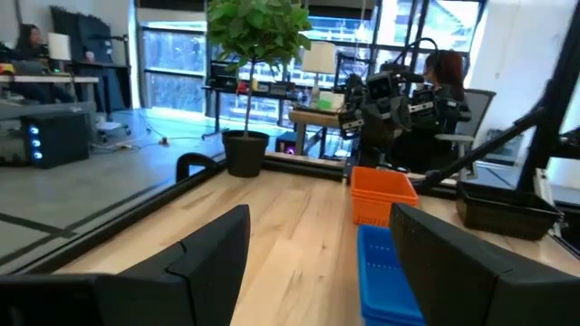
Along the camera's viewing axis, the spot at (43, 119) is 2.77 meters out.
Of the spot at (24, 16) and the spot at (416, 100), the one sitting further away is the spot at (24, 16).
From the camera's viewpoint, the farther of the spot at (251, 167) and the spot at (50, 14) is the spot at (50, 14).
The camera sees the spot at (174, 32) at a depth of 4.75 meters.
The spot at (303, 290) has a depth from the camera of 0.36 meters.
